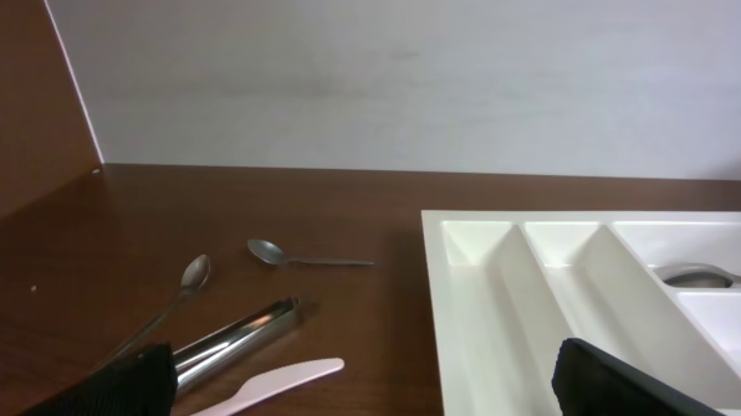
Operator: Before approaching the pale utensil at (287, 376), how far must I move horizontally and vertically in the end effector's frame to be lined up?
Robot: Left 0.058 meters; down 0.161 meters.
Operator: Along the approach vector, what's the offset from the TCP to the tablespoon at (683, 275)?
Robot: Roughly 0.246 meters.
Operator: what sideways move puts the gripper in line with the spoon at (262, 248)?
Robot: Left 0.110 meters.
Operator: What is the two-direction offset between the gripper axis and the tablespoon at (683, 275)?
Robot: Right 0.297 meters; down 0.140 meters.
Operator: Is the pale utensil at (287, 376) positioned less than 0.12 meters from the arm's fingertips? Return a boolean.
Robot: False
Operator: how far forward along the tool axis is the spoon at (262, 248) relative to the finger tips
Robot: Roughly 0.295 meters.
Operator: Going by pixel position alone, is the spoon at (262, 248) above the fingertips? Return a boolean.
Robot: True.
